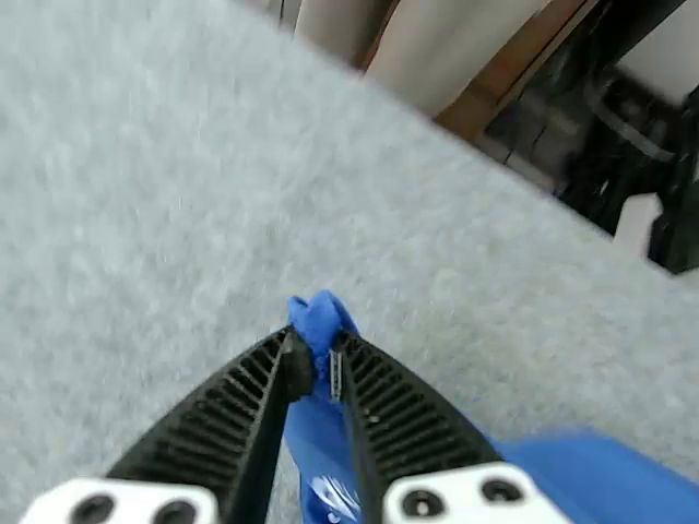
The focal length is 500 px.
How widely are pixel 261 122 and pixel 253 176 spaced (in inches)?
1.92

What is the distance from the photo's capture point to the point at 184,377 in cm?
31.4

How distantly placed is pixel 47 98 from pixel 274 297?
22.3 cm

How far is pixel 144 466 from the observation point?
0.081m

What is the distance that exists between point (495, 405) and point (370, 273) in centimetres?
12.5

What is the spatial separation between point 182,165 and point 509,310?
264 millimetres

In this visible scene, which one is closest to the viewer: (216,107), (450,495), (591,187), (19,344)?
(450,495)

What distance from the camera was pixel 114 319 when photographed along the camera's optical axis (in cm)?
31.9

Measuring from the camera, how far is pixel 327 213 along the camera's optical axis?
0.373 meters

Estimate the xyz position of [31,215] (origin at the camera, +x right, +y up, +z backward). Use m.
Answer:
(-0.204, 0.028, -0.333)

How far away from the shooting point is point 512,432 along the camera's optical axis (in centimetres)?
33.9

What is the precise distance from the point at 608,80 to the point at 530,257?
0.982 metres

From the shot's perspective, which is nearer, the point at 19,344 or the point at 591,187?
the point at 19,344

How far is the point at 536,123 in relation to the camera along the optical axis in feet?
3.865

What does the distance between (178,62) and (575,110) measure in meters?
1.088

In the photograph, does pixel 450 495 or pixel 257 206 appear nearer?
pixel 450 495

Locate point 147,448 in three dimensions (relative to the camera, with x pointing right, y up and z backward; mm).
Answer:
(-32, -33, -85)

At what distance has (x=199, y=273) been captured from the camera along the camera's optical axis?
34.0cm

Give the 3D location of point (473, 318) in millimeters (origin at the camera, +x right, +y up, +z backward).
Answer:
(100, -45, -363)

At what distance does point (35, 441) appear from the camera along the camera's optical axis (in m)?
0.287

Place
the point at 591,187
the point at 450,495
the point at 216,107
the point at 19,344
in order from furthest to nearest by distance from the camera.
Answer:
the point at 591,187 > the point at 216,107 > the point at 19,344 > the point at 450,495

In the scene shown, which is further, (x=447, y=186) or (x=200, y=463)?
(x=447, y=186)

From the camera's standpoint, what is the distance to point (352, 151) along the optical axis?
39.7 centimetres
